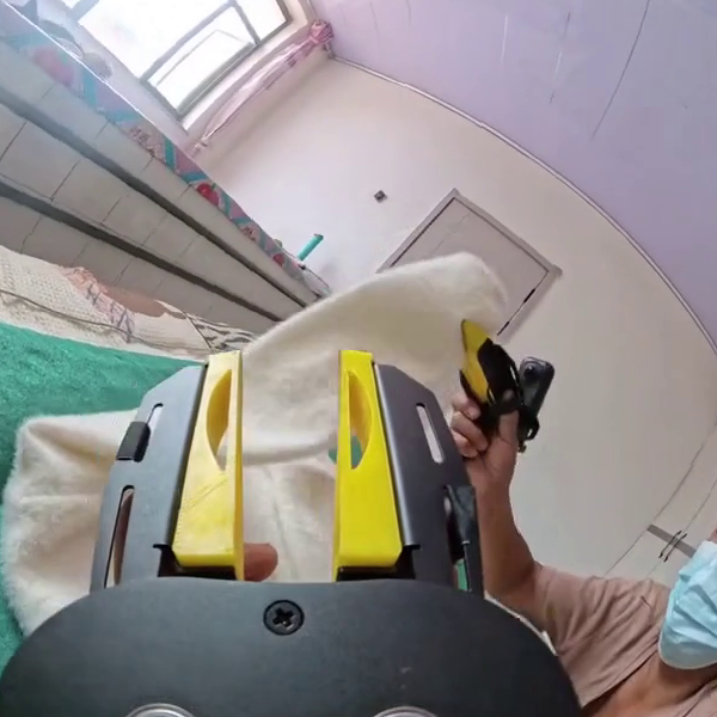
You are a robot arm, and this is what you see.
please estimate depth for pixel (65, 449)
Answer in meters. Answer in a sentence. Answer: From where the picture was taken, pixel (65, 449) is about 0.19m away.
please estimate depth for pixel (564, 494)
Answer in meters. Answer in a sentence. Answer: Pixel (564, 494) lies at roughly 2.38m from the camera.
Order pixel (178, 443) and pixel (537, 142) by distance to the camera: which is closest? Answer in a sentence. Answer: For pixel (178, 443) versus pixel (537, 142), closer to the camera is pixel (178, 443).
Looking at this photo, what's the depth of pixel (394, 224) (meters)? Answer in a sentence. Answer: The camera sees pixel (394, 224) at a depth of 2.83m.
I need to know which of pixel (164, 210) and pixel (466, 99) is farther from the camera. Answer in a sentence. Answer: From the camera's viewpoint, the farther of pixel (164, 210) and pixel (466, 99) is pixel (466, 99).
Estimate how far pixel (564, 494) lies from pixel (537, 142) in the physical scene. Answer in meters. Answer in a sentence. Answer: The actual distance between pixel (537, 142) and pixel (564, 494) is close to 3.10m.
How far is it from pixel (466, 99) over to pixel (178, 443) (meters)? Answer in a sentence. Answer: The distance of pixel (466, 99) from pixel (178, 443) is about 3.87m.
